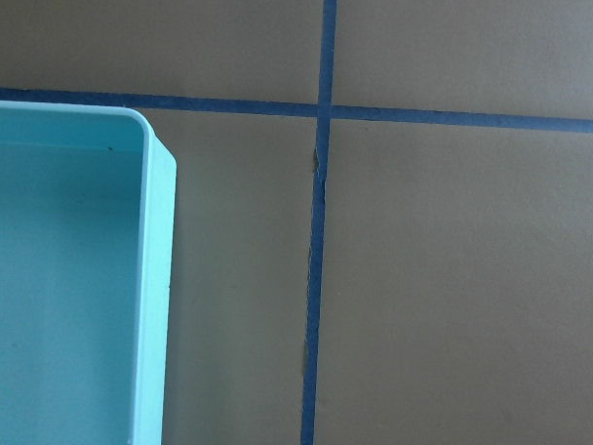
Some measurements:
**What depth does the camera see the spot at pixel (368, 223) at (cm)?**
Maybe 35.5 cm.

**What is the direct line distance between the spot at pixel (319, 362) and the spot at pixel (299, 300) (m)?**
Close to 0.052 m.

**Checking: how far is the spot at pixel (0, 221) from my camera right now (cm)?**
Estimated at 34.3 cm.

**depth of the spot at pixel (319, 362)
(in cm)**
Roughly 35.6 cm from the viewpoint.

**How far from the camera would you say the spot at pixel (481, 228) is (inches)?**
Looks like 14.1 in.

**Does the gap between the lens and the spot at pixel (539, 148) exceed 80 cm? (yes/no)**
no

